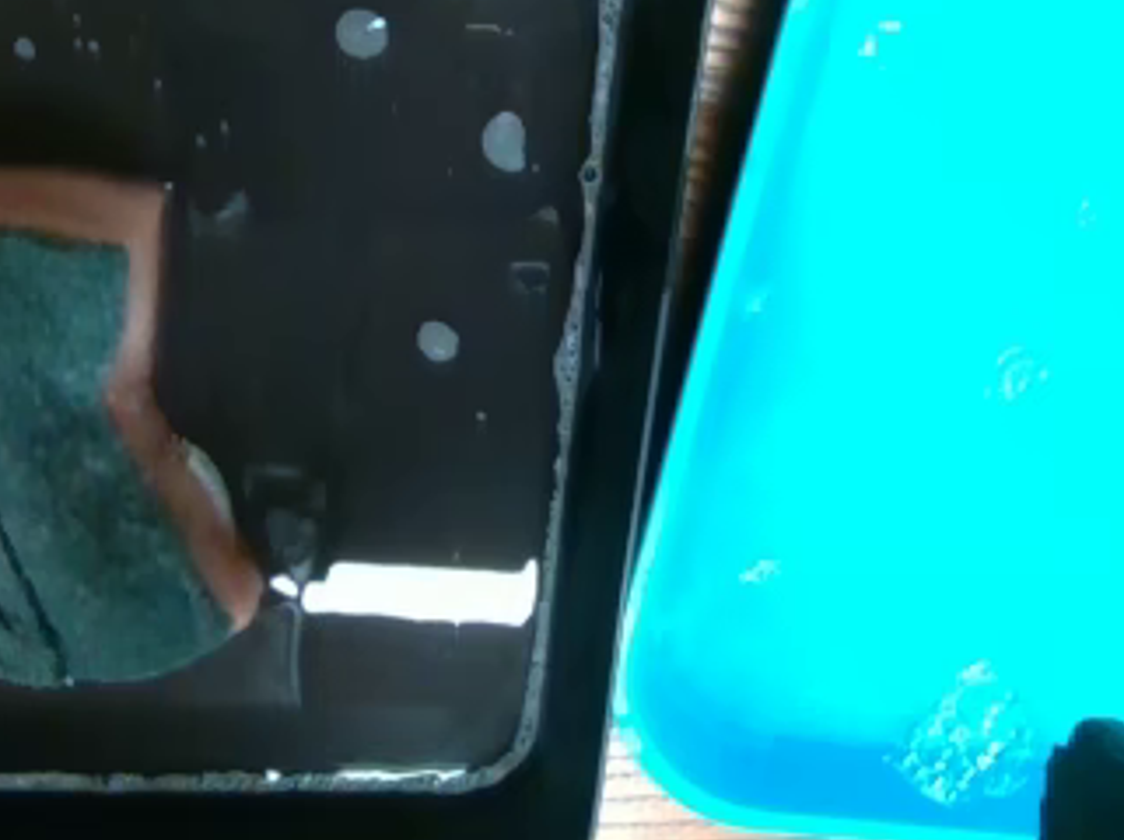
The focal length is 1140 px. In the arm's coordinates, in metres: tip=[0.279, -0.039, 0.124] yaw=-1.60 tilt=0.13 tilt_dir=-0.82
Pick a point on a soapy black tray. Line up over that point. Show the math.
Soapy black tray: at (428, 155)
Spot straight below the gripper: (430, 303)
Offset right in the picture: about 0.000 m
Offset up in the picture: about 0.028 m
Picture right, in the arm's axes = (cos(yaw), sin(yaw)) = (cos(-1.60), sin(-1.60)) = (-0.029, -1.000)
Picture up, in the arm's axes = (-sin(yaw), cos(yaw)) = (1.000, -0.029)
Move = offset right * picture right + offset up * picture up = 0.000 * (-0.029, -1.000) + 0.028 * (1.000, -0.029) = (0.028, -0.001) m
New position = tip + move = (0.279, -0.039) + (0.028, -0.001) = (0.307, -0.040) m
Length of the move = sqrt(0.028^2 + (-0.001)^2) = 0.028 m
Already lined up (within 0.02 m)? 0.028 >= 0.02, so no
